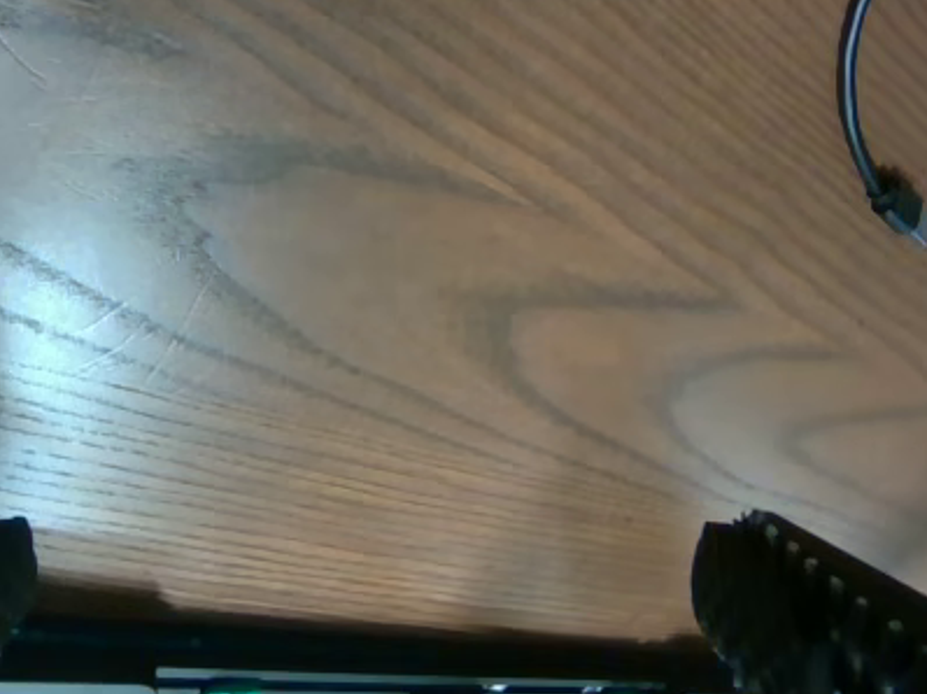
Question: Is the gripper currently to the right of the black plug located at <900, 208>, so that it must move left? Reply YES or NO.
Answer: NO

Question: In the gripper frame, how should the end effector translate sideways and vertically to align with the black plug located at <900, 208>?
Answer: right: 0.192 m, then down: 0.021 m

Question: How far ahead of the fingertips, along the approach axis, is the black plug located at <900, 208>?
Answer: 0.186 m

